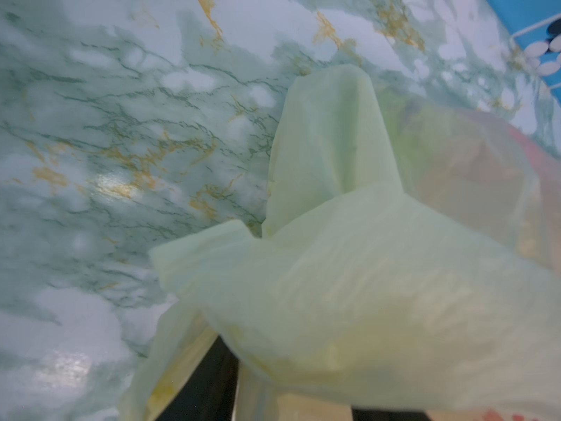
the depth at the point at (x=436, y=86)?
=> Estimated at 0.220 meters.
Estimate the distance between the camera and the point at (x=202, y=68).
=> Somewhere near 0.140 meters.
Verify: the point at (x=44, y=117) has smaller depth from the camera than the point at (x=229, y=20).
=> Yes.
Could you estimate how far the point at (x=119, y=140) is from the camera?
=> Looks like 0.127 meters.
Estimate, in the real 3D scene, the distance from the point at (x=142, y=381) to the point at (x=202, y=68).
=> Close to 0.169 meters.
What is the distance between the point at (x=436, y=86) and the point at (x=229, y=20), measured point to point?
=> Around 0.199 meters, point to point.
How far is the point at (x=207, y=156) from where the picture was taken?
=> It's 0.144 meters away.
